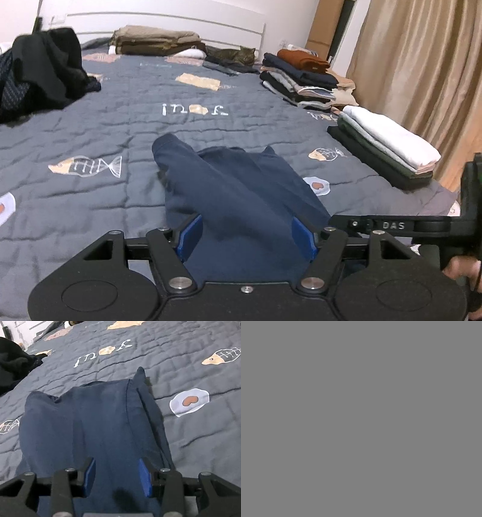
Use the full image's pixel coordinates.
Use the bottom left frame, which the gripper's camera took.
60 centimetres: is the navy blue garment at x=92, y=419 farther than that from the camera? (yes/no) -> no
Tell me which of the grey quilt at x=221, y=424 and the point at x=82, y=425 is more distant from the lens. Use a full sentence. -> Between the grey quilt at x=221, y=424 and the point at x=82, y=425, the object deeper in the scene is the point at x=82, y=425.
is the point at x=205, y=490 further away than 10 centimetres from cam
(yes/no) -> no
